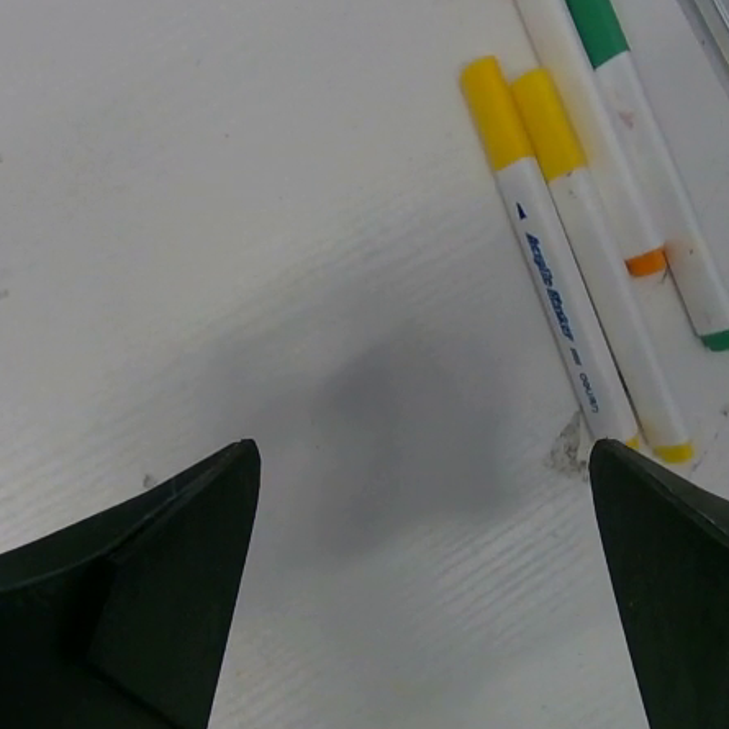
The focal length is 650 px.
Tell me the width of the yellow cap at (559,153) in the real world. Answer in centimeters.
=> 1.2 centimeters.
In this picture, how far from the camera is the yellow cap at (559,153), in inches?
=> 7.3 inches.
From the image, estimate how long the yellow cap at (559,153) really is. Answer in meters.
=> 0.030 meters.
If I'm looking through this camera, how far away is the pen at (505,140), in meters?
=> 0.184 meters.
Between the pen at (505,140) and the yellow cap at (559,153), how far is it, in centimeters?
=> 1.6 centimeters.
